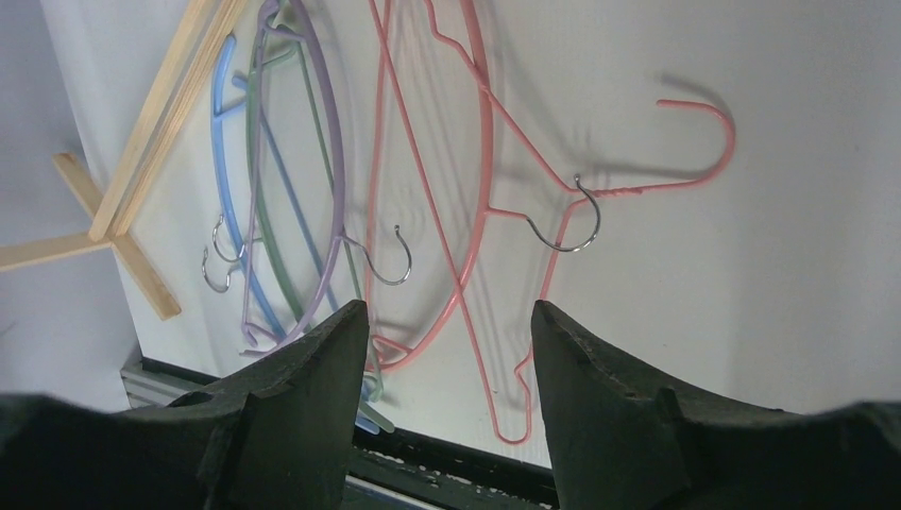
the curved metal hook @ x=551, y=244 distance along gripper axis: 14 cm
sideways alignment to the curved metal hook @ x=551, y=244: right 7 cm
